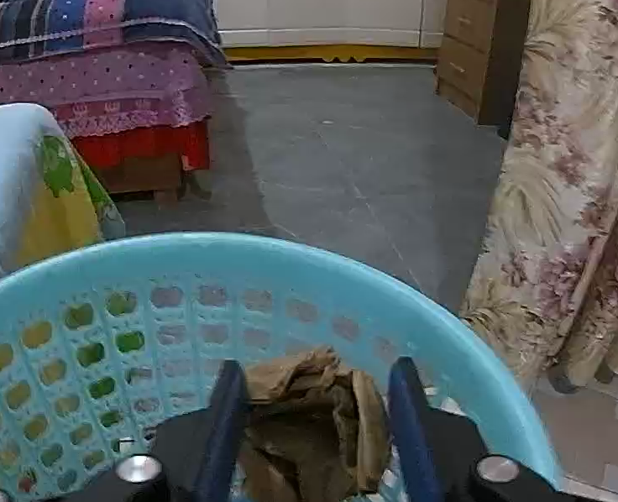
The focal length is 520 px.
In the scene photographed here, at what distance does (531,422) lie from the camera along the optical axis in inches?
6.26

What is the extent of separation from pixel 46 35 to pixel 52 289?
955 millimetres

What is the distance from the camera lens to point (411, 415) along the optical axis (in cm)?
9.5

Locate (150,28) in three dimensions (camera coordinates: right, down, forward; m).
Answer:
(-0.329, -0.458, 0.968)

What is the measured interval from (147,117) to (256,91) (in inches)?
42.40

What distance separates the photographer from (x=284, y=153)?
5.129 feet

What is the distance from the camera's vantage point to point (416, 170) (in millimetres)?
1496

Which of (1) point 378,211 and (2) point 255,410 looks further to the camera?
(1) point 378,211

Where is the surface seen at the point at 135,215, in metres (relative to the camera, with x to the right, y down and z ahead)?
(-0.431, -0.087, 1.237)

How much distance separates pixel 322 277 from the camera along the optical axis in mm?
242

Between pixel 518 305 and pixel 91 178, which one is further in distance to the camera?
pixel 518 305

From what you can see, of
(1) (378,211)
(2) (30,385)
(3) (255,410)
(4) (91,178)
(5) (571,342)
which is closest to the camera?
(3) (255,410)

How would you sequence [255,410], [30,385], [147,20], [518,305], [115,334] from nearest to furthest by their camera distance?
[255,410], [30,385], [115,334], [518,305], [147,20]

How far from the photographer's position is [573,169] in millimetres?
523

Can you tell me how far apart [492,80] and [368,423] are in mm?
1896

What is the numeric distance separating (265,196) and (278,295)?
1.10 metres

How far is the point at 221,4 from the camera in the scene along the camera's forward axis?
2.23 m

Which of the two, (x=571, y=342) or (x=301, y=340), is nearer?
(x=301, y=340)

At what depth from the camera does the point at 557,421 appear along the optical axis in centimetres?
73.9

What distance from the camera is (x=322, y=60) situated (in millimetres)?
2499

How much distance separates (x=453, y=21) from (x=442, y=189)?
936 millimetres

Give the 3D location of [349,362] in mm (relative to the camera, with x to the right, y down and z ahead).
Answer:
(20, 54, 249)

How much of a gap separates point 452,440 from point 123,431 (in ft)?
0.79
